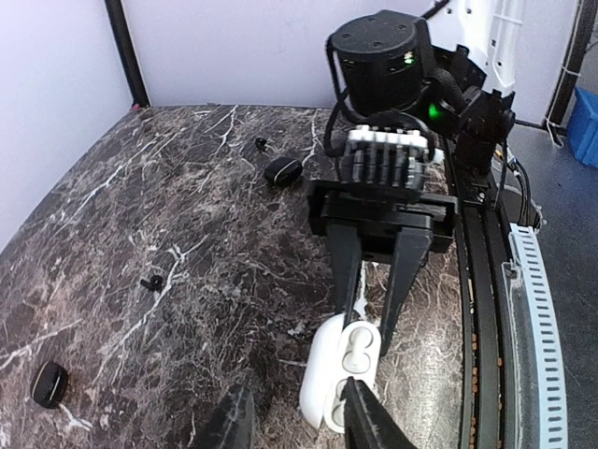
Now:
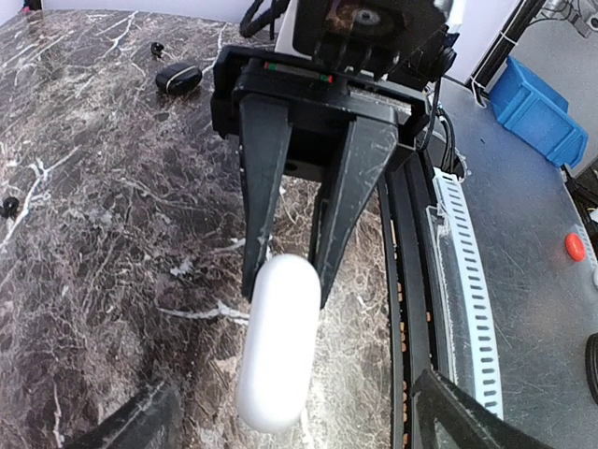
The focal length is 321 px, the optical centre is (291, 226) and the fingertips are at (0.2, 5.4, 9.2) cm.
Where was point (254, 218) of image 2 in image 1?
[340, 300]
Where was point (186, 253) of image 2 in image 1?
[300, 318]
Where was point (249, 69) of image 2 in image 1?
[329, 200]
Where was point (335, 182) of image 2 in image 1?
[392, 272]
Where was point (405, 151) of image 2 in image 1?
[446, 240]
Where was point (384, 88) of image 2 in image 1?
[424, 199]
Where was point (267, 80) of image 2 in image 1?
[342, 207]
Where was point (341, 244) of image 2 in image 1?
[395, 314]
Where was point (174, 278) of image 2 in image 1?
[290, 337]
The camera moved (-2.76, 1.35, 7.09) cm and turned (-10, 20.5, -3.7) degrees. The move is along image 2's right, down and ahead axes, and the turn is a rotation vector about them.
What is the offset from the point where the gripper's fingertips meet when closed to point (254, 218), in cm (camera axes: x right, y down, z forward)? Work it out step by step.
In image 1: (340, 300)
Lens distortion: small
Without the rotation = (340, 300) rotated by (10, -20.5, 3.7) degrees = (221, 242)
Shift in x = 221 - 254 = -33 px
Pixels from centre = 221 - 291 = -70 px
Depth = (focal length * move right - pixels from centre * move ahead) / shift = (321 * (-2.76) - (-70) * 7.09) / (-33) = (-885.96 - (-496.3)) / (-33) = -389.66 / (-33) = 11.8 cm
Right of the camera = (x - centre x) * depth / focal length = (254 - 291) * 11.8 / 321 = -1.4 cm
Down from the camera = (y - centre y) * depth / focal length = (218 - 226) * 11.8 / 321 = -0.3 cm
Offset = (right, down, depth) - fingertips = (-1.4, -0.3, 11.8) - (0.2, 5.4, 9.2) = (-1.6, -5.7, 2.6) cm
Between the fingers? no
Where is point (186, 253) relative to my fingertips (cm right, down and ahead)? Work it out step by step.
In image 1: (300, 318)
Lens distortion: small
Without the rotation = (300, 318) rotated by (10, -20.5, 3.7) degrees = (178, 259)
Shift in x = 178 - 186 = -8 px, too small to triangulate
Estimated depth: about 23.7 cm
Right of the camera: about -8.1 cm
Down from the camera: about 2.1 cm
Offset = (right, down, depth) - fingertips = (-8.1, 2.1, 23.7) - (0.2, 5.4, 9.2) = (-8.3, -3.3, 14.5) cm
Between the fingers? no
